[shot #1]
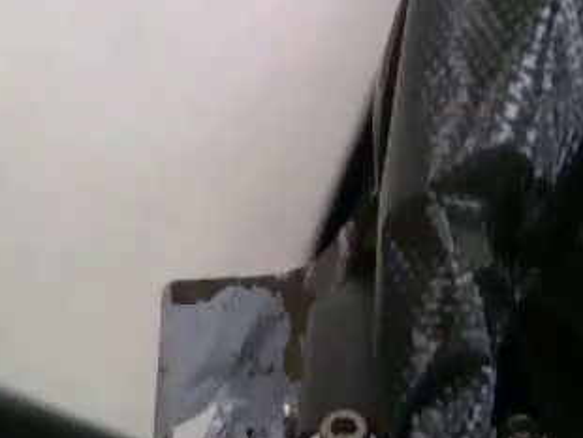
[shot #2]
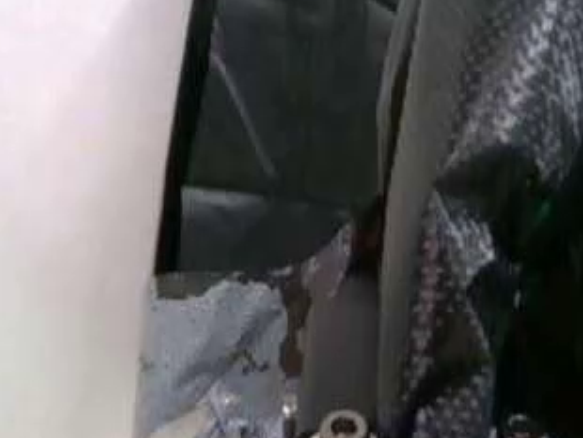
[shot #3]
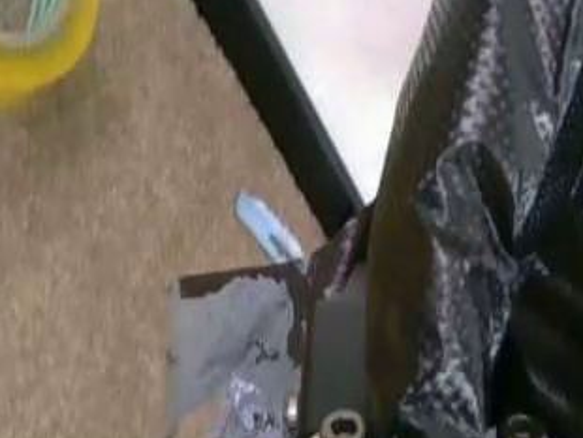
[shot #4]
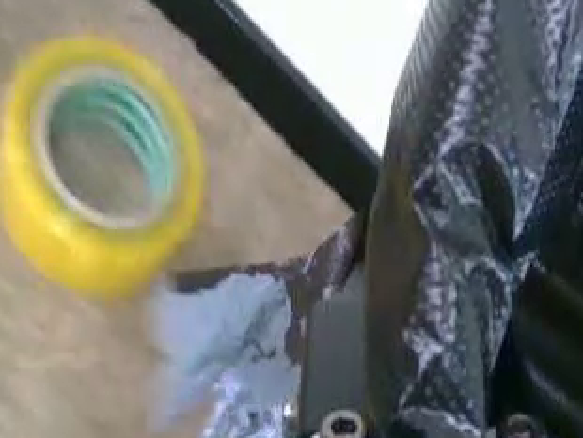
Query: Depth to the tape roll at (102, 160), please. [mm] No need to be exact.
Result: 420 millimeters
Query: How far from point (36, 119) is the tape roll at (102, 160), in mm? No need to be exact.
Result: 60 millimeters
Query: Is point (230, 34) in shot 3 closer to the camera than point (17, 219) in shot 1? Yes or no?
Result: No
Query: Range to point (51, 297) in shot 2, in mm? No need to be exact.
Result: 411 millimeters
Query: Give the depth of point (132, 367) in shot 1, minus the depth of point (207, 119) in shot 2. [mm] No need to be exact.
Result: 70 millimeters
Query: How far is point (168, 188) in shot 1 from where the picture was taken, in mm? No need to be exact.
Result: 412 millimeters
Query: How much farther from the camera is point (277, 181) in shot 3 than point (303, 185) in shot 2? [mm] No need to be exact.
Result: 97 millimeters
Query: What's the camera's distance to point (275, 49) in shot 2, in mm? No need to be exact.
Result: 407 millimeters
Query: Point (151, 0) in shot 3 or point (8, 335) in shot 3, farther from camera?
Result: Point (151, 0) in shot 3
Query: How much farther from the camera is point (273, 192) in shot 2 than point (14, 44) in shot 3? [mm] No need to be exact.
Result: 83 millimeters
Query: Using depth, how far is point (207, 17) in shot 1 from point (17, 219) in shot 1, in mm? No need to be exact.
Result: 159 millimeters
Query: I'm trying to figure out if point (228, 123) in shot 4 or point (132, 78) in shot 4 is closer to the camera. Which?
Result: Point (132, 78) in shot 4
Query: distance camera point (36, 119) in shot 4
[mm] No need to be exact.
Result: 366 millimeters
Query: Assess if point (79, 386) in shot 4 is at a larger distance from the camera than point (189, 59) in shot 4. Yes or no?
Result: No
